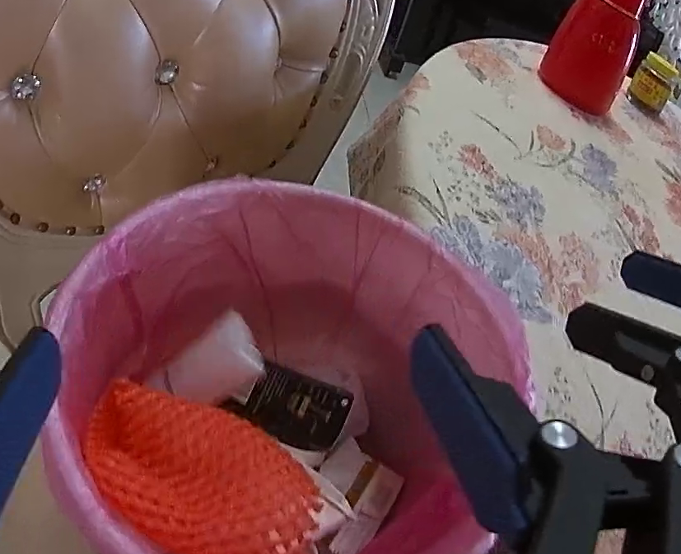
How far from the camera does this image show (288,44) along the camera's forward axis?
1.506ft

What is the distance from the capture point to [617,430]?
1.008 feet

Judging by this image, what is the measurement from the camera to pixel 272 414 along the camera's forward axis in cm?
32.2

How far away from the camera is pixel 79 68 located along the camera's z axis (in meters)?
0.335

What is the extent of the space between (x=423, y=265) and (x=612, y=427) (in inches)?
7.20

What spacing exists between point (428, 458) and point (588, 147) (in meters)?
0.482

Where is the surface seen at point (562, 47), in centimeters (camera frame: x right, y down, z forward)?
(36.2, -33.1, 67.8)

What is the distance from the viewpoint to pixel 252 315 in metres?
0.362

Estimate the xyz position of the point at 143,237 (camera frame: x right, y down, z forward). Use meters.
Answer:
(-0.100, -0.019, 0.245)

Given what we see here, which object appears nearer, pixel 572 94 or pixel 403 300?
pixel 403 300

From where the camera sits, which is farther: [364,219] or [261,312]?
[261,312]

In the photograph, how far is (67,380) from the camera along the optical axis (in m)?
0.188

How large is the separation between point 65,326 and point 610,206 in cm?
54.2

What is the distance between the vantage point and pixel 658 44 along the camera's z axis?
2.261m

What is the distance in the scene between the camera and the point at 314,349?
384mm

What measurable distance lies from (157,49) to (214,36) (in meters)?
0.053

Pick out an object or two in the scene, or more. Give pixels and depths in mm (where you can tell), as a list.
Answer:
- dark brown printed carton (297, 405): 326 mm
- orange foam net sleeve (193, 475)
- pink plastic bag (478, 310): 286 mm
- cream padded chair (123, 21): 333 mm

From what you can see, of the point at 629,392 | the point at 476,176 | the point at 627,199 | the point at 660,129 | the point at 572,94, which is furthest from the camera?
the point at 660,129
